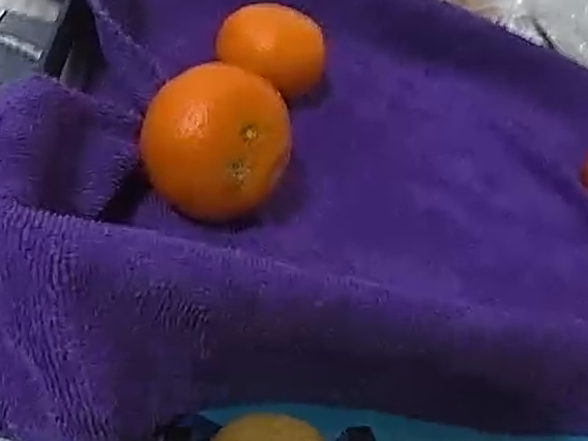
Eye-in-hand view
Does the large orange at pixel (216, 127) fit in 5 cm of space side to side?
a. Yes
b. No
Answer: a. Yes
